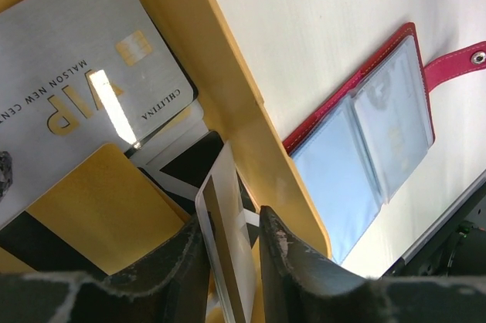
To get the silver VIP card at pixel (59,81) closer to the gripper, should someone slide it right or left in the camera image? Return JSON. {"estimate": "right"}
If this photo were flipped horizontally, would the silver VIP card at pixel (59,81) appear on the right or left side of the gripper? Return JSON. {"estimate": "right"}
From the middle of the image, which direction, right or left, should a sideways sweep go so that it reaches the border having never met the red card holder at pixel (475,58)? Return JSON. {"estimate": "left"}
